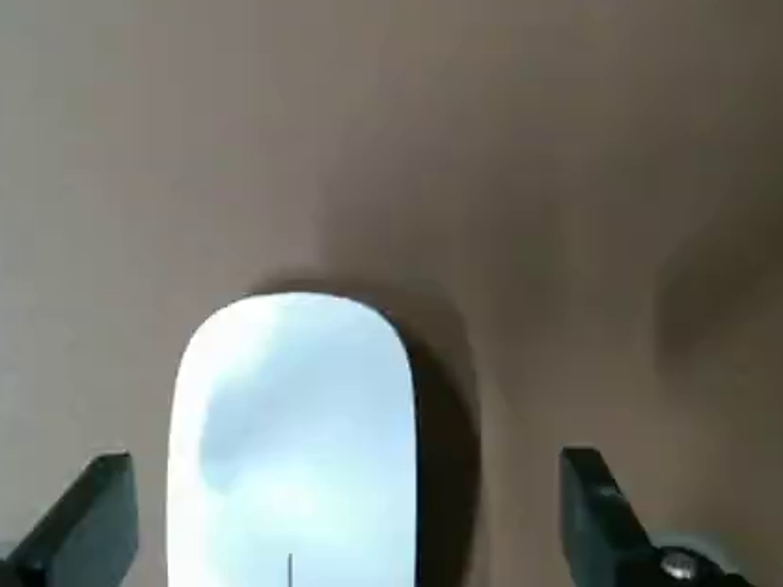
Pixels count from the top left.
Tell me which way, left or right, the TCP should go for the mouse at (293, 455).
Left

